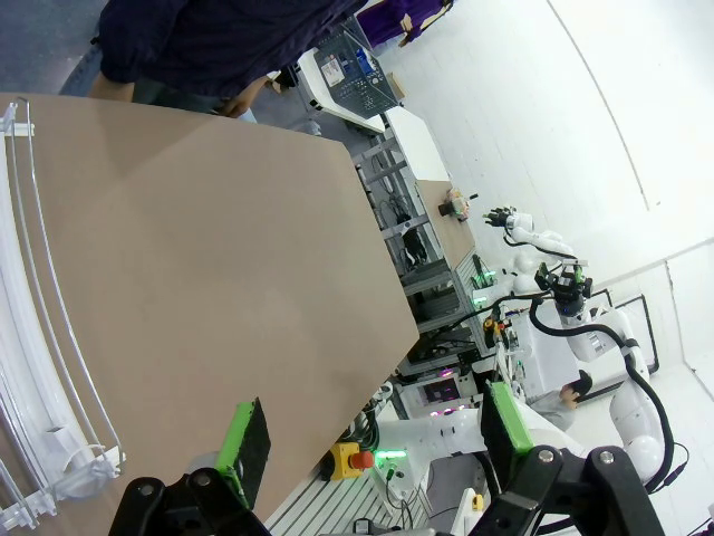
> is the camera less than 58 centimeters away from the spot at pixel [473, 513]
nope
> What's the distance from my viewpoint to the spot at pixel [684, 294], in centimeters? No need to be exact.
~320 centimeters
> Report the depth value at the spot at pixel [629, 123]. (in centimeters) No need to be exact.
~321 centimeters
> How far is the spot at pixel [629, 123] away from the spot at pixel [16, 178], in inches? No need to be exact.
~175 inches
